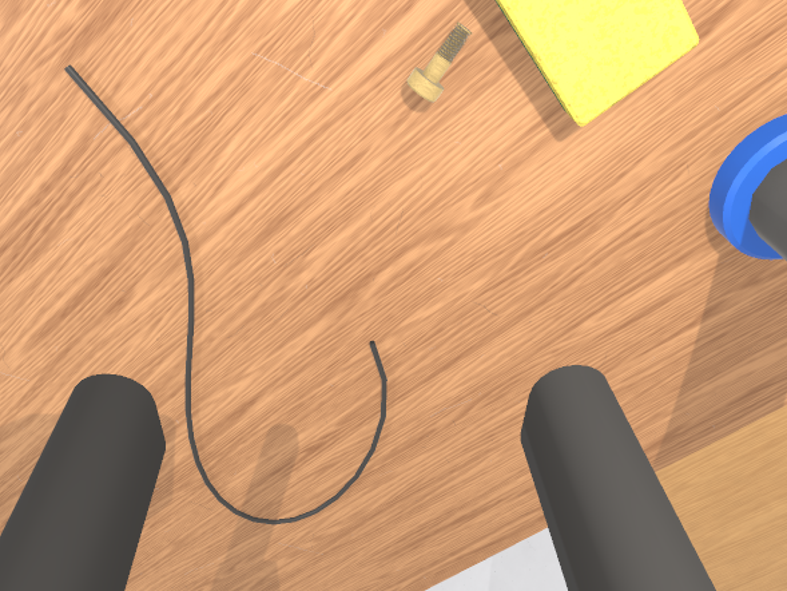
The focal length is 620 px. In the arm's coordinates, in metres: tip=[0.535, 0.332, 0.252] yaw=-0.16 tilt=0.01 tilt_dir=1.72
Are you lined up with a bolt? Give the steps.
Bolt: at (438, 66)
Spot straight below the gripper: (341, 54)
Error right in the picture ≈ 0.050 m
Error up in the picture ≈ -0.002 m
Picture right, in the arm's axes = (cos(yaw), sin(yaw)) = (cos(-0.16), sin(-0.16)) = (0.987, -0.159)
Picture up, in the arm's axes = (-sin(yaw), cos(yaw)) = (0.159, 0.987)
Move = error right × picture right + error up × picture up = 0.050 × (0.987, -0.159) + (-0.002) × (0.159, 0.987) = (0.049, -0.010) m
New position = tip + move = (0.535, 0.332) + (0.049, -0.010) = (0.584, 0.322) m
Distance to move = √(0.049² + (-0.010)²) = 0.050 m
Lined up (within 0.02 m)? 0.050 ≥ 0.02, so no
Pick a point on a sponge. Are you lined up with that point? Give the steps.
Sponge: at (597, 39)
Spot straight below the gripper: (341, 54)
Error right in the picture ≈ 0.126 m
Error up in the picture ≈ 0.013 m
Picture right, in the arm's axes = (cos(yaw), sin(yaw)) = (cos(-0.16), sin(-0.16)) = (0.987, -0.159)
Picture up, in the arm's axes = (-sin(yaw), cos(yaw)) = (0.159, 0.987)
Move = error right × picture right + error up × picture up = 0.126 × (0.987, -0.159) + 0.013 × (0.159, 0.987) = (0.126, -0.007) m
New position = tip + move = (0.535, 0.332) + (0.126, -0.007) = (0.661, 0.325) m
Distance to move = √(0.126² + (-0.007)²) = 0.126 m
Lined up (within 0.02 m)? 0.126 ≥ 0.02, so no
